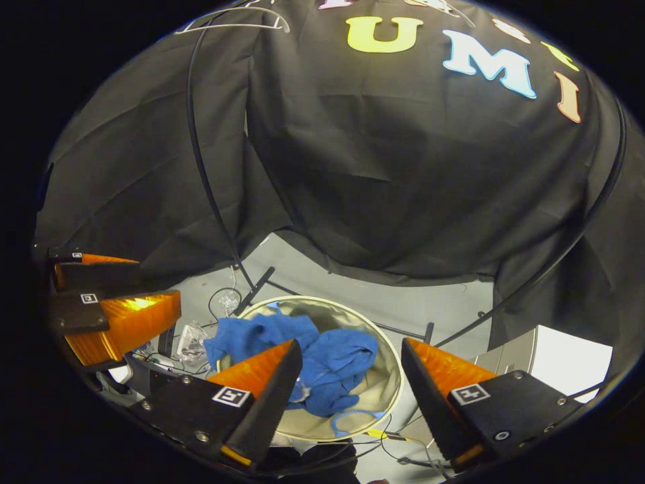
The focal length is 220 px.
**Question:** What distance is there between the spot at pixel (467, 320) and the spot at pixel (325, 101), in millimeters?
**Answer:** approx. 1254 millimeters

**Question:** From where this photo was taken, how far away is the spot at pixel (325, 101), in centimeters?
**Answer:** approx. 62 centimeters

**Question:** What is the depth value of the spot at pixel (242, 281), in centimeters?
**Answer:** approx. 102 centimeters

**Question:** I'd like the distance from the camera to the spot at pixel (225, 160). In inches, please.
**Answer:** approx. 33 inches

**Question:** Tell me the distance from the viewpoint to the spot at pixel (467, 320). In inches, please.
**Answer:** approx. 32 inches

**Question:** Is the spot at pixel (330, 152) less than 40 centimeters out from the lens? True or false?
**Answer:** false

